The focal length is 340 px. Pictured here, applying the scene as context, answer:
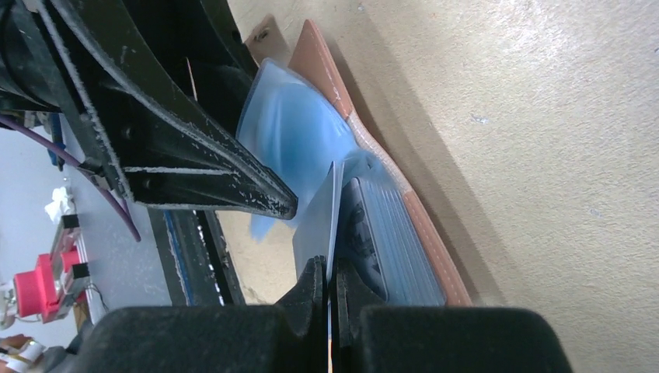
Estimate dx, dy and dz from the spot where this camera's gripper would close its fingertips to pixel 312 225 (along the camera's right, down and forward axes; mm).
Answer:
(-9, -10, 8)

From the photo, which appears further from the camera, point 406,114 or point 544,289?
point 406,114

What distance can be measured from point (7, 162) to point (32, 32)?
279.9 cm

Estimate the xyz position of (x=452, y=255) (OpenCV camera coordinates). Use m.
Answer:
(0.055, 0.030, 0.158)

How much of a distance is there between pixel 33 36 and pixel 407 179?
160 mm

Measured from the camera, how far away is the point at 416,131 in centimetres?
16.5

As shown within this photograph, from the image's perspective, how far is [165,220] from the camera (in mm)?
374

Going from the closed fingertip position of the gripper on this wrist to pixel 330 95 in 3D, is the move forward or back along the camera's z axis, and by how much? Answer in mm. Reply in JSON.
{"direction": "forward", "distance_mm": 23}

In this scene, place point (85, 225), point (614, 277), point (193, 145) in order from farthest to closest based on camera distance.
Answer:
point (85, 225), point (193, 145), point (614, 277)

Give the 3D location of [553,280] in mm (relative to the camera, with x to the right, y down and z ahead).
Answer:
(85, 35, 131)

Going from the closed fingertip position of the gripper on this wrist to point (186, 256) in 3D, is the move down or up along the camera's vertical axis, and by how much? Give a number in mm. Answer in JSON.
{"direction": "down", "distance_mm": 42}

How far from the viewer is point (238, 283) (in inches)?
11.68

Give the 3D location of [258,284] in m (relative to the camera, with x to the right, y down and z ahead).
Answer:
(-0.063, 0.075, 0.274)

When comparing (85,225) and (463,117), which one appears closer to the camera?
(463,117)

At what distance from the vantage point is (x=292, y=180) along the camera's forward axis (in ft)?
0.56

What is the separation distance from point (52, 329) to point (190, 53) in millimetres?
1840

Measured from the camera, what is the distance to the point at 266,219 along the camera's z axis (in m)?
0.26

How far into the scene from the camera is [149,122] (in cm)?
14.7

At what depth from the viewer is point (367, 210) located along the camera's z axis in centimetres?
13.5

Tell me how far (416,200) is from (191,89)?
0.13 m

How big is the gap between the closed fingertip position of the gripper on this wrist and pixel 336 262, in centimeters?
1.9

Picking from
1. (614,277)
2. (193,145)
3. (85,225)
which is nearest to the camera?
(614,277)

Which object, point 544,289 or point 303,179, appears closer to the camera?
point 544,289

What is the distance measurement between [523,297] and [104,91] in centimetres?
18.7

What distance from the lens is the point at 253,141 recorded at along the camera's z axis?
0.18 m

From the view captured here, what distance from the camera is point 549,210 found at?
0.424 ft

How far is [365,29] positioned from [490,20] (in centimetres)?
6.6
